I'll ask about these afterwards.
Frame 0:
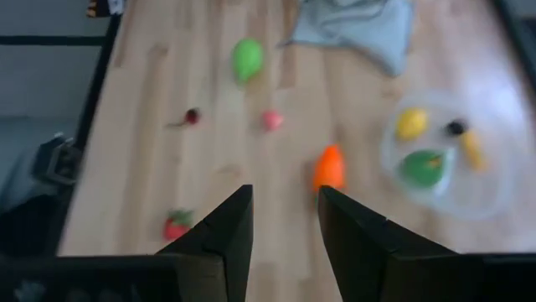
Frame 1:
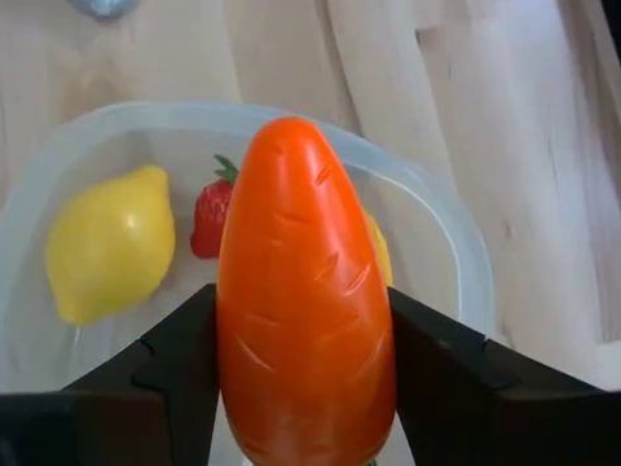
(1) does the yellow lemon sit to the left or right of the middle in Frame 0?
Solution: right
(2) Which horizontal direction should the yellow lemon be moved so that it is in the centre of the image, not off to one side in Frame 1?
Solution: right
